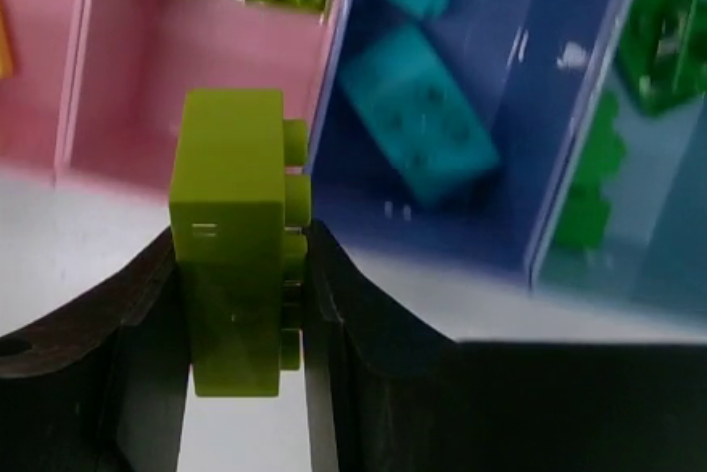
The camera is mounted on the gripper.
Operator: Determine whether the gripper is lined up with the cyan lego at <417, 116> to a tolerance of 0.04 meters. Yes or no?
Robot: no
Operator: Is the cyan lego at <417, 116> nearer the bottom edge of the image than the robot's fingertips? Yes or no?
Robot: No.
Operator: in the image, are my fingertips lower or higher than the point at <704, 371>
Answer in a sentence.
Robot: The fingertips are higher in the image.
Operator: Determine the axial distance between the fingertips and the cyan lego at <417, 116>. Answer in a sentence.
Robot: In the pointing direction, the distance still to close between the jaws and the cyan lego at <417, 116> is 2.6 inches.
